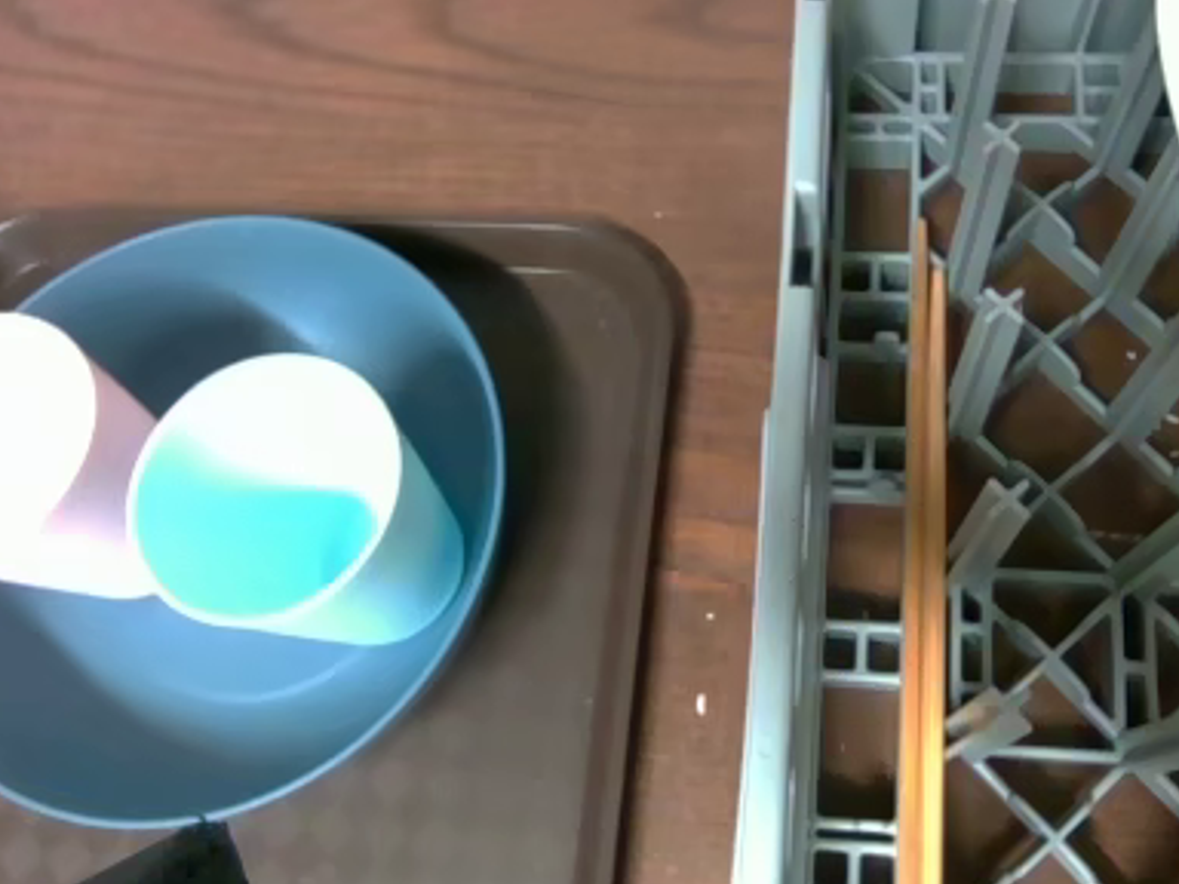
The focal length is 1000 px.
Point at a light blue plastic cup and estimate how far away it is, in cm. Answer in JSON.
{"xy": [293, 529], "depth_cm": 32.0}
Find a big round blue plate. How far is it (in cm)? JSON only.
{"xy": [136, 716], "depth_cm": 33.2}
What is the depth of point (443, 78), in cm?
41.1
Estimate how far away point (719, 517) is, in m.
0.346
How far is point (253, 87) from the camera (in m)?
0.418
